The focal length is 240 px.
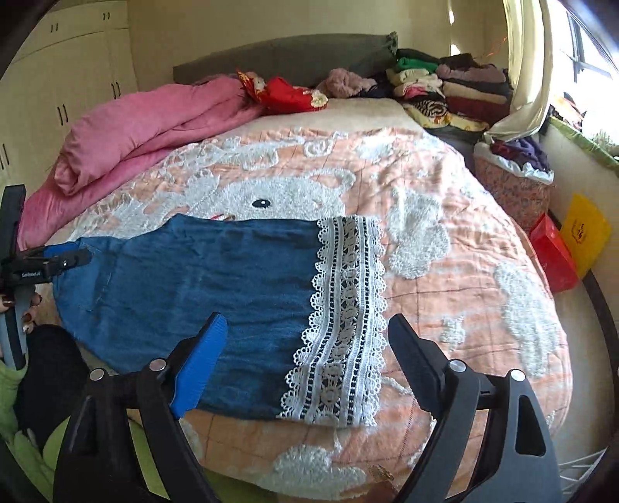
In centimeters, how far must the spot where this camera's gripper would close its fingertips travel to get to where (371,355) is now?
7.4

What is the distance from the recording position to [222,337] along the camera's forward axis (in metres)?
0.10

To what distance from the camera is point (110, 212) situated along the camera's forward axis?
42.9cm

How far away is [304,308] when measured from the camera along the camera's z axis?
0.676 ft

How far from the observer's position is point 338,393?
0.15 metres

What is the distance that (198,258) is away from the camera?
0.864 ft

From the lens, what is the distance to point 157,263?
0.876 feet

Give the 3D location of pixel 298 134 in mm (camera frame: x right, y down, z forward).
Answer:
(-26, -348, 630)

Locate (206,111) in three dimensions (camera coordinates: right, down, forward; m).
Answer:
(-0.438, -0.621, 0.827)

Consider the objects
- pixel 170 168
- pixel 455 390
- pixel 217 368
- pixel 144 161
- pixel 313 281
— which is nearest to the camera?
pixel 455 390

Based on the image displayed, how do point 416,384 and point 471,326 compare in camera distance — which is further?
point 471,326

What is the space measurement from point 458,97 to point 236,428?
1850 millimetres

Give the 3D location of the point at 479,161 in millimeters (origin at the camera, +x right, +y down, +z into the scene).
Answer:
(1014, -544, 1047)

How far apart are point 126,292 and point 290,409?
255 mm

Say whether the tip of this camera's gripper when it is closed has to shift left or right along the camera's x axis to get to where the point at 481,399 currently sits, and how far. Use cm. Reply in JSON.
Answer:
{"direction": "right", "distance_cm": 5.8}

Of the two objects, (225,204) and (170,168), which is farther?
(170,168)

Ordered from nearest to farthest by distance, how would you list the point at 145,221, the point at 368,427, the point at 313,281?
the point at 368,427 < the point at 313,281 < the point at 145,221

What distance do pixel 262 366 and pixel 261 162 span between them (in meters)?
0.43

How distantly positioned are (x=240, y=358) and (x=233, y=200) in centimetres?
27.5

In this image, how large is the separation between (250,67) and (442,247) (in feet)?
7.36

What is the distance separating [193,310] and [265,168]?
339 millimetres

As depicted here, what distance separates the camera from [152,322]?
0.21m

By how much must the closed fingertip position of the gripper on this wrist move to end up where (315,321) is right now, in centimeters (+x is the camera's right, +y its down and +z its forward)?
(0.6, 2.0, 6.7)

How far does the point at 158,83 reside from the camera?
1.76 metres

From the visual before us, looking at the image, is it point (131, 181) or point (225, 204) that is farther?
point (131, 181)

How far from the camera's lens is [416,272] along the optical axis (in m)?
0.23

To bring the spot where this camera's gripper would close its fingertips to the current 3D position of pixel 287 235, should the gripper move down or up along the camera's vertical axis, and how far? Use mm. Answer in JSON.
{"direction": "up", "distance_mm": 57}
